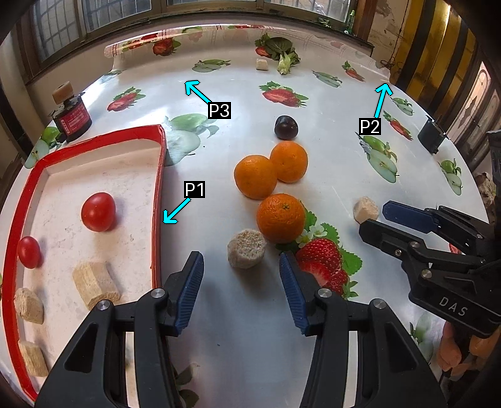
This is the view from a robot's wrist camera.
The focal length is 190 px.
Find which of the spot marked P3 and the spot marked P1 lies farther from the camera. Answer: spot marked P3
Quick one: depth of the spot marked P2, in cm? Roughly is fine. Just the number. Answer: 41
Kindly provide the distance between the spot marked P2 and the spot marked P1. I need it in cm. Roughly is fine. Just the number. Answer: 74
